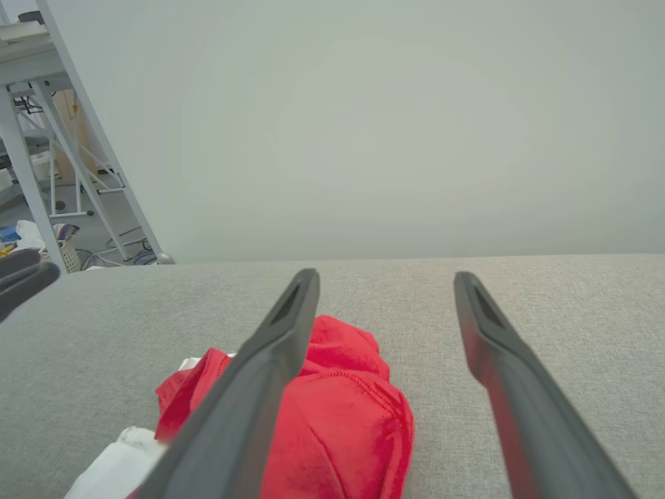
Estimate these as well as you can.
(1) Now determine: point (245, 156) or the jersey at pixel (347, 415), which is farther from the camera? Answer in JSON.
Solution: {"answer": "point (245, 156)"}
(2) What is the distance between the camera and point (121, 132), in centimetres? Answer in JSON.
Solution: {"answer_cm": 76.0}
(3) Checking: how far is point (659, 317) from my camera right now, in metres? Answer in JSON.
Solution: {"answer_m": 0.286}
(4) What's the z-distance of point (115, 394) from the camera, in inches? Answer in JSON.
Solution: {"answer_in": 13.2}
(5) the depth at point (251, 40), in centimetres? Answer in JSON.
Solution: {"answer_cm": 57.5}
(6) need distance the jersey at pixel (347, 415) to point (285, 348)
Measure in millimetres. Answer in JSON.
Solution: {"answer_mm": 137}
